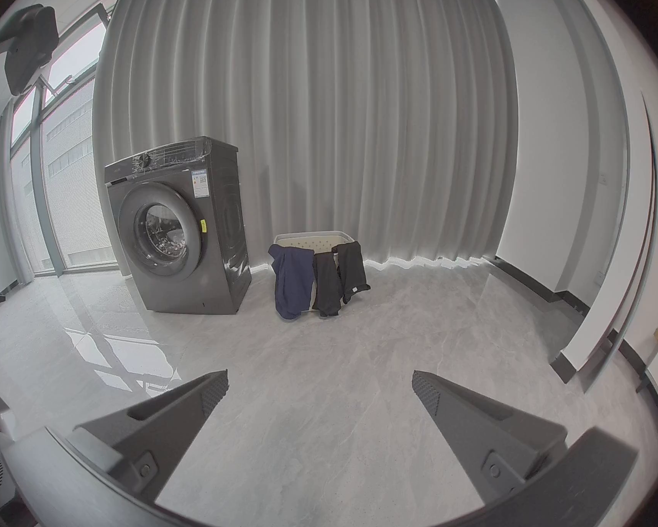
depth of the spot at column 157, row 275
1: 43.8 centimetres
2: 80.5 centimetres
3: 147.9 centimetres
2
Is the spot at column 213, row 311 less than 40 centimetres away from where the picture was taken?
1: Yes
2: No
2
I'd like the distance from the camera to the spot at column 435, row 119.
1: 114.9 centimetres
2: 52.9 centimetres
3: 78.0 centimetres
1
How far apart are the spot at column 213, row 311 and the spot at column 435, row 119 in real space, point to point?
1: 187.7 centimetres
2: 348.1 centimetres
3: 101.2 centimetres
1
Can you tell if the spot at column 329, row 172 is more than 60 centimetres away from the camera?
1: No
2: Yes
2
